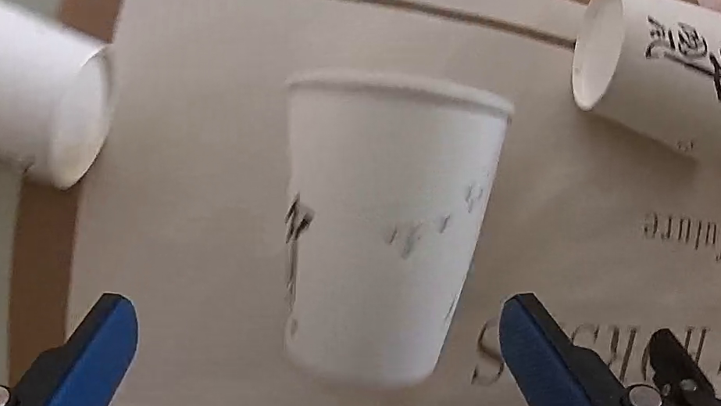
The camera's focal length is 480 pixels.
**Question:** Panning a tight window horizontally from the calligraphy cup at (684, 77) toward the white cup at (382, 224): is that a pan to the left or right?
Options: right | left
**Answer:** left

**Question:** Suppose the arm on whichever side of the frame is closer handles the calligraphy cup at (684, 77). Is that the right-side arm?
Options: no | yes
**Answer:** yes

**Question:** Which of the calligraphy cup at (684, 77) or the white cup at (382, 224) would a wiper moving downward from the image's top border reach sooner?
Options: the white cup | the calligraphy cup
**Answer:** the calligraphy cup

